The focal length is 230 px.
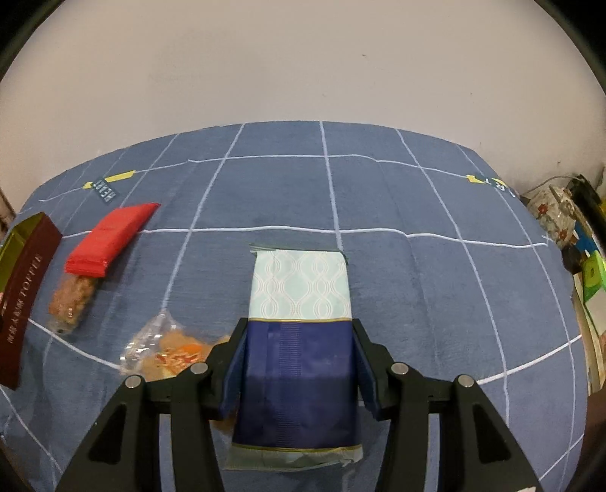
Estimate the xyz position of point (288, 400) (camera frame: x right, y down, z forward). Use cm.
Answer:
(-0.5, 5.8, 8.4)

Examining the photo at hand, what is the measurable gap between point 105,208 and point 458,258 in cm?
39.8

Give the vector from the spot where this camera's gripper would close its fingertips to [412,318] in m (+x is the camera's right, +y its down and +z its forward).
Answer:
(0.073, 0.001, 0.008)

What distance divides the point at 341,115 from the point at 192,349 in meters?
0.373

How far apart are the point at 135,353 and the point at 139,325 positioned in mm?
22

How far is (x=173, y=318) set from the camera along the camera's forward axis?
0.138 metres

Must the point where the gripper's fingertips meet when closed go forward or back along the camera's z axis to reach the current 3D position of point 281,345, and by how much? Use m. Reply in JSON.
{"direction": "back", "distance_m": 0.029}

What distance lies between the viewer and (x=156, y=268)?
16.3 cm

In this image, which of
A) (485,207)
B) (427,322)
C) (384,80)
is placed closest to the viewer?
(427,322)

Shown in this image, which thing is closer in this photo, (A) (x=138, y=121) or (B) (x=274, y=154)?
(B) (x=274, y=154)

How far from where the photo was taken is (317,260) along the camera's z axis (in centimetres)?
13.2

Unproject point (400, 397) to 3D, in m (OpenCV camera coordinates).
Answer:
(0.033, 0.045, 0.062)

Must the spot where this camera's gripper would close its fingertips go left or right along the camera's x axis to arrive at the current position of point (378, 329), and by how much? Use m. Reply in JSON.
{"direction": "right", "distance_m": 0.048}

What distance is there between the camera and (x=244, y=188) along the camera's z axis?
22.0 cm

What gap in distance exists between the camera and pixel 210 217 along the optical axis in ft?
0.644

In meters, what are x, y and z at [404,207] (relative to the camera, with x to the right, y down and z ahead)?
(0.101, -0.051, 0.203)

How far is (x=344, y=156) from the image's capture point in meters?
0.259

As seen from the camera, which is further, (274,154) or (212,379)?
(274,154)

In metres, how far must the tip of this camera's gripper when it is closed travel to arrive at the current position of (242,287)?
0.050

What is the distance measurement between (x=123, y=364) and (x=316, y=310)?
5.36 inches

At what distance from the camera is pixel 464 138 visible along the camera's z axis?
0.309m

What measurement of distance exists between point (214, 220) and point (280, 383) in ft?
0.498

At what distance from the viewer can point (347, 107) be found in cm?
30.8

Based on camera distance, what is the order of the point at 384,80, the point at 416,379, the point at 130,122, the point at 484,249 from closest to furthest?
the point at 416,379 < the point at 484,249 < the point at 384,80 < the point at 130,122

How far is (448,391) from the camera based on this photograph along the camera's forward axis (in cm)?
6.3

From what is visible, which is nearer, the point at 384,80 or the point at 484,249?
the point at 484,249

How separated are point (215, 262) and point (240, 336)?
8.5cm
